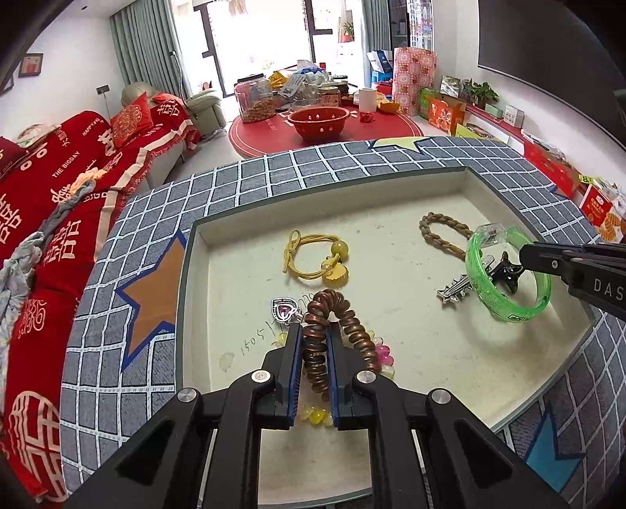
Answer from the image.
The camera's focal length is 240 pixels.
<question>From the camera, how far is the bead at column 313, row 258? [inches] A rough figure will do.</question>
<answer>8 in from the camera.</answer>
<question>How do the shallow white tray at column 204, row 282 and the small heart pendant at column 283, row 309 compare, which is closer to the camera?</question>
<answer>That's the small heart pendant.</answer>
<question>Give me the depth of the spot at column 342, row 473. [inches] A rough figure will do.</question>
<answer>Somewhere near 4 in.</answer>
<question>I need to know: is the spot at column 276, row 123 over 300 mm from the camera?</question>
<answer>Yes.</answer>
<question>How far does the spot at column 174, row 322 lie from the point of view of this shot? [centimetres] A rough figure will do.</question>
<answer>17 cm.</answer>
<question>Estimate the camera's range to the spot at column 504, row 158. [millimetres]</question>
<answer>Roughly 303 mm.</answer>
